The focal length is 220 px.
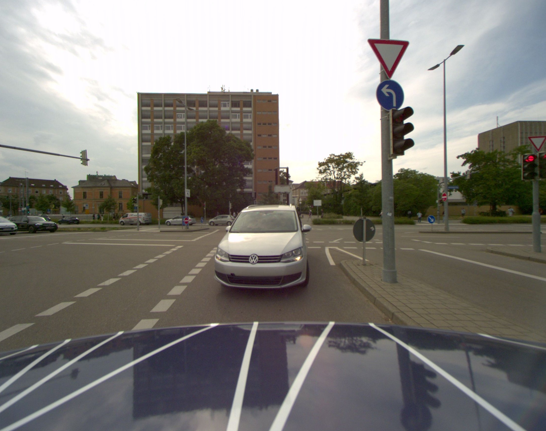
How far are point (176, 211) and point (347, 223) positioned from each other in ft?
137

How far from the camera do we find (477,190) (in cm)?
3854

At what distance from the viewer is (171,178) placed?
1532 inches

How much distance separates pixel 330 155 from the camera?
59.4 m

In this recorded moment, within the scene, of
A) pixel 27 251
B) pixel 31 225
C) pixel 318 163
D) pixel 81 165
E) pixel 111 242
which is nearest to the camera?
pixel 27 251

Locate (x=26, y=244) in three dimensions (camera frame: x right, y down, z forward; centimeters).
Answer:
(-1409, 165, 1177)

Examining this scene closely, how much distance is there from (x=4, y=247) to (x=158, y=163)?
2977 cm

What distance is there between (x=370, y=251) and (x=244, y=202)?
136ft

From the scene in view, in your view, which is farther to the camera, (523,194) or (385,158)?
(523,194)

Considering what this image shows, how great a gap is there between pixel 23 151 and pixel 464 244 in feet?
78.1

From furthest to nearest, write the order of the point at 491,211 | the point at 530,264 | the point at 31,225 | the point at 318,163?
1. the point at 318,163
2. the point at 491,211
3. the point at 31,225
4. the point at 530,264

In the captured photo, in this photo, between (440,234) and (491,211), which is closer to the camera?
(440,234)

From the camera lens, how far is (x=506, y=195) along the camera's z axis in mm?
36456

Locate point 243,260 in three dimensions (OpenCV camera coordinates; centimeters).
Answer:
(-54, 80, 399)

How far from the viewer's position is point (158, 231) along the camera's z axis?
795 inches

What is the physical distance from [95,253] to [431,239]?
54.3ft

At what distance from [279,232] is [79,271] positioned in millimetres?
6051

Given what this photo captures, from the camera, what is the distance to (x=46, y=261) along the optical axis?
25.3 ft

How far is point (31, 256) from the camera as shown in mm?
8527

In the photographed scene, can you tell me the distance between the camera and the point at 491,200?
37765 millimetres

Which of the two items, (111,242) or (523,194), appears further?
(523,194)

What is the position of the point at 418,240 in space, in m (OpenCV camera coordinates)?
(7.63, 1.34, 12.62)

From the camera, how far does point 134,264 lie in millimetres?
7024
